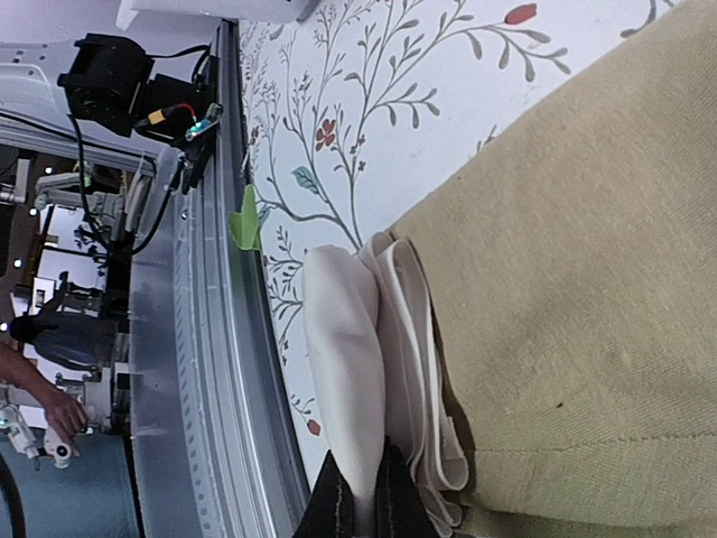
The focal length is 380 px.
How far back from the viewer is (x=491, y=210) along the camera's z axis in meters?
0.080

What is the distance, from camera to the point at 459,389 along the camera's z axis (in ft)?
0.267

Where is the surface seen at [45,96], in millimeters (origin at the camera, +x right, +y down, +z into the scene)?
(-300, -162, 253)

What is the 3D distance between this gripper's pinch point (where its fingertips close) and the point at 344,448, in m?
0.022

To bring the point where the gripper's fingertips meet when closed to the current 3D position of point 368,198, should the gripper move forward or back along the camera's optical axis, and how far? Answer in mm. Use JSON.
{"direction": "forward", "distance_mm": 37}

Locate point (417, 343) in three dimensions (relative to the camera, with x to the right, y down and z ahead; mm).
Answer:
(13, 18, 89)

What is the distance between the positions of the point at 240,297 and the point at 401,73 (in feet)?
0.502

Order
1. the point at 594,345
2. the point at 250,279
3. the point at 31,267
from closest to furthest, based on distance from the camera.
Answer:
1. the point at 594,345
2. the point at 250,279
3. the point at 31,267

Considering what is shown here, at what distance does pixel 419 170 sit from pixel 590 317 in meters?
0.069

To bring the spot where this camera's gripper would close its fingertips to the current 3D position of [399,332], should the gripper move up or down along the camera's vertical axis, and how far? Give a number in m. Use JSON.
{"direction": "up", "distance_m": 0.036}

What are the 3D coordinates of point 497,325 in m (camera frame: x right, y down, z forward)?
(0.029, 0.012, 0.076)

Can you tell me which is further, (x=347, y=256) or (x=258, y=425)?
(x=258, y=425)

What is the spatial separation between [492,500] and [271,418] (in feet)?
0.459

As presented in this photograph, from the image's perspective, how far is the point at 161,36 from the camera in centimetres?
45.0

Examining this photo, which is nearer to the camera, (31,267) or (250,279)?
(250,279)

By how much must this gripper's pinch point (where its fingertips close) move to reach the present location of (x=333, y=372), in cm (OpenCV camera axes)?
(-0.7, -2.9, -1.0)

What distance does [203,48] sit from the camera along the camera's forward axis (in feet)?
1.581

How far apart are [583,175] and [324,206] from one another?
0.104 meters

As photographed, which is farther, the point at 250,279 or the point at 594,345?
the point at 250,279

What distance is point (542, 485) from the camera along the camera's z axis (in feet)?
0.205

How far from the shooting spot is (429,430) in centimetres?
8.2

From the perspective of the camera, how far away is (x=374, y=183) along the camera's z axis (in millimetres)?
129

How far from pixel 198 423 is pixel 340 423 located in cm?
20.3

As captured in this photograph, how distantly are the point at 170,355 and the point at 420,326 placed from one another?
0.308 metres

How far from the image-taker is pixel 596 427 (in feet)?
0.189

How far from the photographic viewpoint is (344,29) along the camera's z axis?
0.166 m

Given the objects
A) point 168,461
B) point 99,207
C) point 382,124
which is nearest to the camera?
point 382,124
